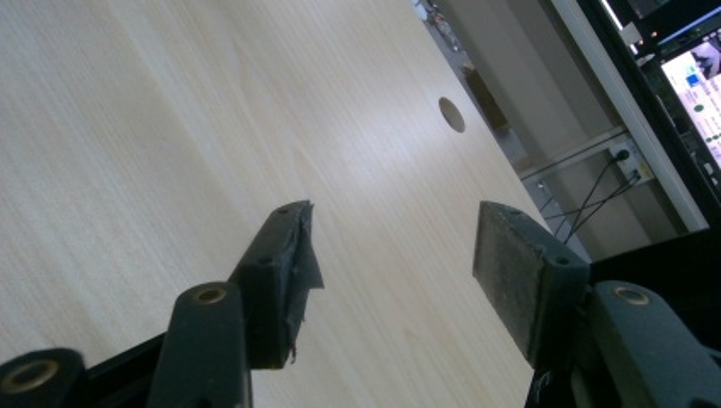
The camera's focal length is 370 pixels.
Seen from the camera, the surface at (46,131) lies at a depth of 161 mm.
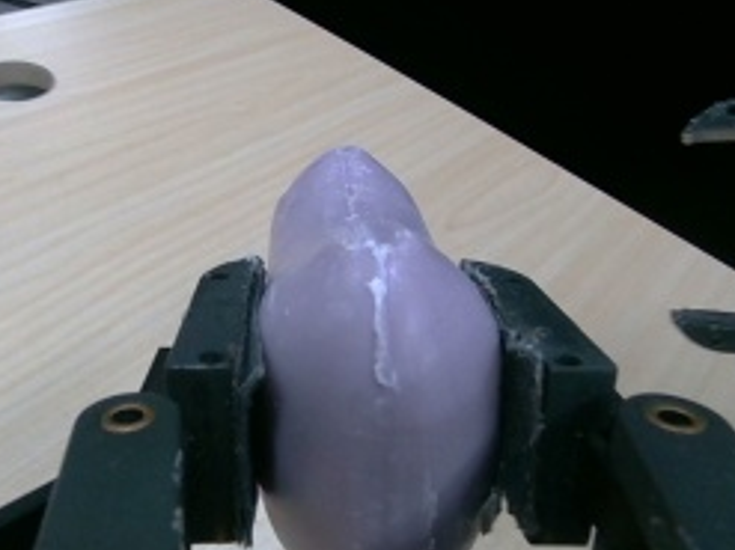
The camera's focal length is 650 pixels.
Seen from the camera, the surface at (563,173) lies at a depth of 483 mm.
